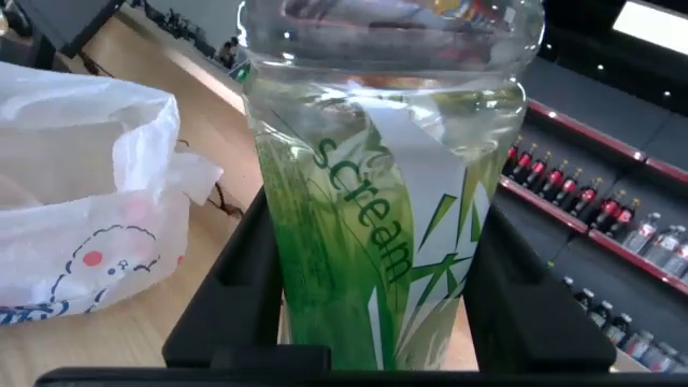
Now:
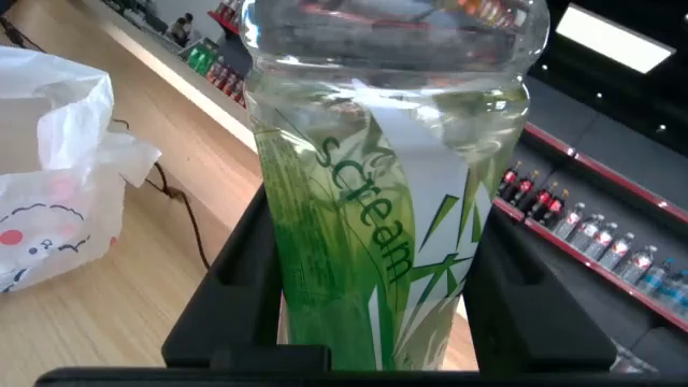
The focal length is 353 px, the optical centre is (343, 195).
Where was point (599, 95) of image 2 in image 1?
[667, 93]
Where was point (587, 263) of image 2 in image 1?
[664, 278]
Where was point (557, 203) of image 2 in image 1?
[626, 213]
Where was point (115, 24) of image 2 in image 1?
[177, 50]
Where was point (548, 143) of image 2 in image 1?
[611, 147]
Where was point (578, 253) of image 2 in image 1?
[655, 268]
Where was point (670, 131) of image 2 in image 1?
out of view
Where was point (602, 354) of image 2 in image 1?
on the gripper
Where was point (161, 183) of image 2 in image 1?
[219, 200]
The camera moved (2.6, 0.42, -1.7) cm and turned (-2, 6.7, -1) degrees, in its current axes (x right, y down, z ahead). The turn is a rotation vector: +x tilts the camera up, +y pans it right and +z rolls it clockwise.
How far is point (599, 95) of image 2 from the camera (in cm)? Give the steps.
Same point in image 1: (667, 93)
Lens distortion: small
Corrected for the turn = (667, 93) rotated by (2, -6.7, 1) degrees = (602, 94)
Disparity in x = 602 - 599 = 3 px, too small to triangulate
Depth by eye ≈ 216.5 cm
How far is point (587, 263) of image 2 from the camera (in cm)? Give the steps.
Same point in image 1: (664, 278)
Lens distortion: small
Corrected for the turn = (664, 278) rotated by (2, -6.7, 1) degrees = (592, 263)
Disparity in x = 592 - 587 = 5 px, too small to triangulate
Depth by eye ≈ 174.7 cm
